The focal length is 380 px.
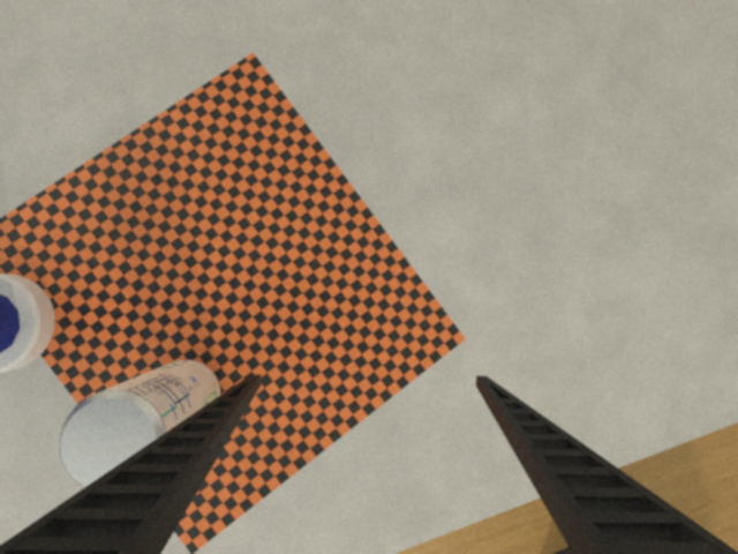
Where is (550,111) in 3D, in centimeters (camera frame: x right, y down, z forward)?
(19.4, -17.7, 40.3)

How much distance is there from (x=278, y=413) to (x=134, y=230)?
0.226m

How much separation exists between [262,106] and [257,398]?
0.290 metres

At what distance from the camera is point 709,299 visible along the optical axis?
0.408 m

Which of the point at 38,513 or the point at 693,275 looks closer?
the point at 38,513

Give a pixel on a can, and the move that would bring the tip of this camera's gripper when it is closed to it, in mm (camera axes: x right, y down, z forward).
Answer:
(132, 417), offset (-152, 46, 83)

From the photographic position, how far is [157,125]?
0.370 metres

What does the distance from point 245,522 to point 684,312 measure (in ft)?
1.641

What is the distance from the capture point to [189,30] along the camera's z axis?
0.377 m

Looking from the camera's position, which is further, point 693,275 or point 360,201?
point 693,275

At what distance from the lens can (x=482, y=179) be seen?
39.4 cm

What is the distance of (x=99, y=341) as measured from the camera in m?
0.357

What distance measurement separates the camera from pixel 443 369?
15.01 inches

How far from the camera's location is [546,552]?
4.211ft

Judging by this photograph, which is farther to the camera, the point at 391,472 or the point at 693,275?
the point at 693,275

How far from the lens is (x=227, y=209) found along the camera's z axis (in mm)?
371

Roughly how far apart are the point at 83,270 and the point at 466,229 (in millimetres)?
377

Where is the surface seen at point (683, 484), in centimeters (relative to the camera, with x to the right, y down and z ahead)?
(111.3, 73.3, 133.3)
